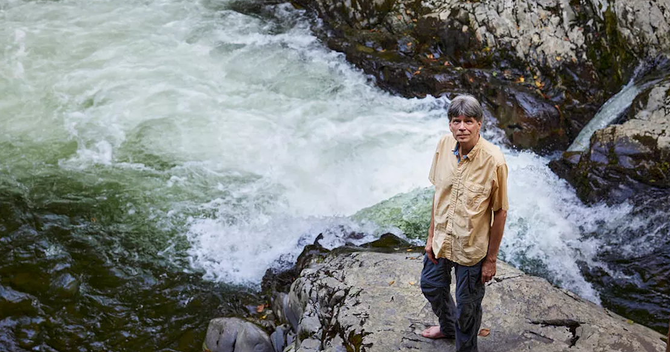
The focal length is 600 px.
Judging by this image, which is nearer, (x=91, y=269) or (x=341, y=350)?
(x=341, y=350)

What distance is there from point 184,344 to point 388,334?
274 cm

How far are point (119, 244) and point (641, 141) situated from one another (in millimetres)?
6942

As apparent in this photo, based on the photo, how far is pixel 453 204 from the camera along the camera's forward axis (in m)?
3.68

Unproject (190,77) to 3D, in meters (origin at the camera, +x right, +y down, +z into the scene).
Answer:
(-2.62, -1.78, 10.90)

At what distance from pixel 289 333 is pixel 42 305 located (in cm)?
303

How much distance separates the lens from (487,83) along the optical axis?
9935 millimetres

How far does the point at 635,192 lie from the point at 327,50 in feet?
20.1

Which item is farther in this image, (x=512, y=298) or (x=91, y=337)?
(x=91, y=337)

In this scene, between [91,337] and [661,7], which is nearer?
[91,337]

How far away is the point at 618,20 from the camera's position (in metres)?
9.86

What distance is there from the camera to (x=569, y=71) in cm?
994

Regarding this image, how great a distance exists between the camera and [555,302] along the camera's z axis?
4948mm

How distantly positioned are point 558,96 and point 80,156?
7.58m

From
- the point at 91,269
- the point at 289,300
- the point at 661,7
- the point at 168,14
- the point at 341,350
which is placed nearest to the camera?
the point at 341,350

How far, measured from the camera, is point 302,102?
34.2 feet

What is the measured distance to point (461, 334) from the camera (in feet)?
13.3

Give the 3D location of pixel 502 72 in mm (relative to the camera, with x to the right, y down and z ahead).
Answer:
(2807, -1736, 10200)

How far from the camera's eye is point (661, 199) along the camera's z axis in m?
7.74

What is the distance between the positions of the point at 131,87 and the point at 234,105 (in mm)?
1951

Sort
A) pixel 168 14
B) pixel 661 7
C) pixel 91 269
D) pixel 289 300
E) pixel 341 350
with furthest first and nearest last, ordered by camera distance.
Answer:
pixel 168 14 > pixel 661 7 > pixel 91 269 > pixel 289 300 > pixel 341 350

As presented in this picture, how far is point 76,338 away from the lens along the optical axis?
255 inches

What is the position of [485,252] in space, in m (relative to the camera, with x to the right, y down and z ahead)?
(0.90, 0.46, 3.66)
